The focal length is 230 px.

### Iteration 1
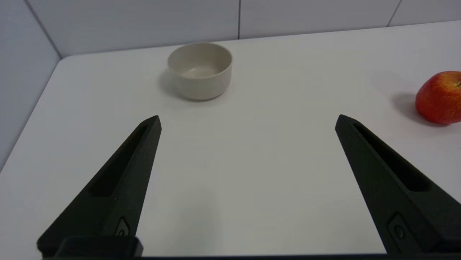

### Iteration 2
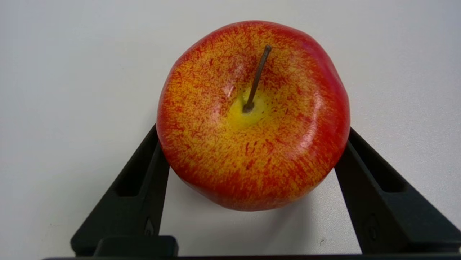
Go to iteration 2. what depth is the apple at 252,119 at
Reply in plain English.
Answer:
The distance from the camera to the apple at 252,119 is 3.1 in.
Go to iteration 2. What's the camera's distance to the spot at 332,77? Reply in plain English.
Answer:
The depth at the spot at 332,77 is 3.1 in.
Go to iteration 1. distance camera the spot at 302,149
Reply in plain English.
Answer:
The camera is separated from the spot at 302,149 by 13.5 in.
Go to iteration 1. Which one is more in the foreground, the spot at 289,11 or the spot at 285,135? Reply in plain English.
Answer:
Weighing the spot at 289,11 against the spot at 285,135 for camera distance, the nearer is the spot at 285,135.
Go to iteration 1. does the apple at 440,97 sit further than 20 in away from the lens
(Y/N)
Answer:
N
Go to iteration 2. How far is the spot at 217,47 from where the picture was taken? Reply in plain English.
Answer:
The depth at the spot at 217,47 is 3.3 in.
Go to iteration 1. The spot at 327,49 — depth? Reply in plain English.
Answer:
The spot at 327,49 lies at roughly 20.8 in from the camera.
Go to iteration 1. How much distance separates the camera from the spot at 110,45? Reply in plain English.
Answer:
The depth of the spot at 110,45 is 20.1 in.
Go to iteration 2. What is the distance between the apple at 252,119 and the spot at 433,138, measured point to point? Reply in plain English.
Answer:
The distance separating the apple at 252,119 and the spot at 433,138 is roughly 5.0 in.
